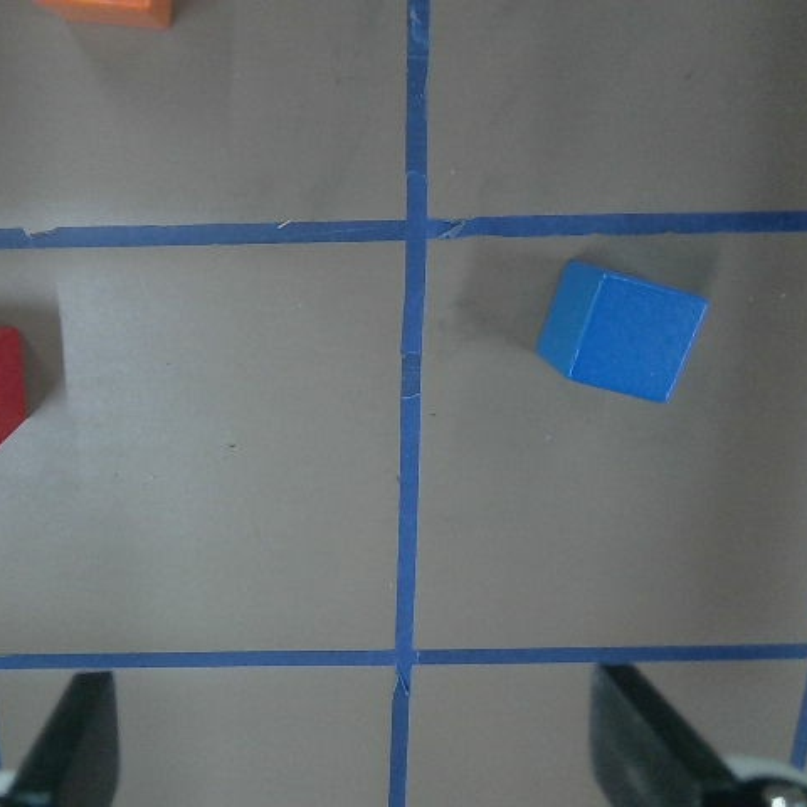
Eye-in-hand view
**In the wrist camera image, what side-to-side and up-down translation aligns the tool tip with the blue block @ column 621, row 332? (Unit: centimetres)**
right by 13.0 centimeters, up by 6.8 centimeters

**What depth would a depth sensor at the camera report for the blue block @ column 621, row 332? (Unit: centimetres)**
33.8 centimeters

